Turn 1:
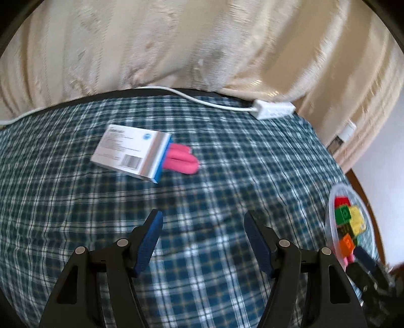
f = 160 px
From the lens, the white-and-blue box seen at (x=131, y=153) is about 177 millimeters away.
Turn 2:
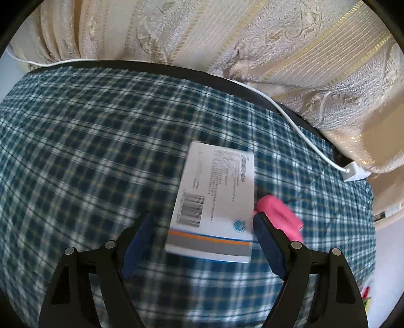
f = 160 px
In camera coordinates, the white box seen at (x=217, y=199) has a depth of 117 millimeters.
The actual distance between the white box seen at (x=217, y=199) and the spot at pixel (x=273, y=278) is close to 111 millimeters.
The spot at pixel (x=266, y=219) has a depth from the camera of 96 millimeters.
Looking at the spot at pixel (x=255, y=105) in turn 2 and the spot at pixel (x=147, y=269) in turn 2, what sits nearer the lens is the spot at pixel (x=147, y=269) in turn 2.
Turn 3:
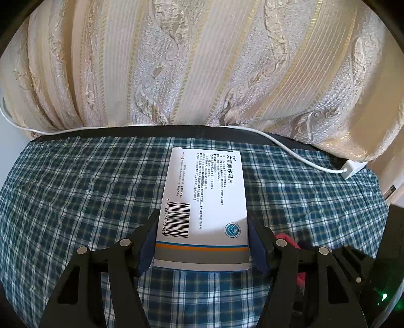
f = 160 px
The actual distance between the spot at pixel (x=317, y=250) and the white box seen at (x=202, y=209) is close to 82 millimeters.
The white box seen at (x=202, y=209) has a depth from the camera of 108 millimeters.
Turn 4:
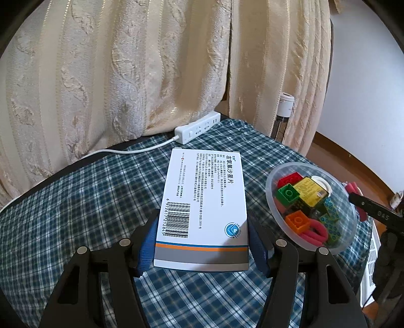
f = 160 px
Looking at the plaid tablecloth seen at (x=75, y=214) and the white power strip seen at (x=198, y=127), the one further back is the white power strip.
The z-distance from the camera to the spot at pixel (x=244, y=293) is 153 millimeters.
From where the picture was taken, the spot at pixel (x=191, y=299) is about 150 millimeters away.
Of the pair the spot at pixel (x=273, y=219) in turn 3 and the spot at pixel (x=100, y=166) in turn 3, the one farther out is the spot at pixel (x=100, y=166) in turn 3.
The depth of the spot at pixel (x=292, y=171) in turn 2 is 194 millimeters.
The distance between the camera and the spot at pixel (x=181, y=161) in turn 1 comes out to 204 millimeters.
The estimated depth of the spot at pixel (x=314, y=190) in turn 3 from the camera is 231 millimeters.
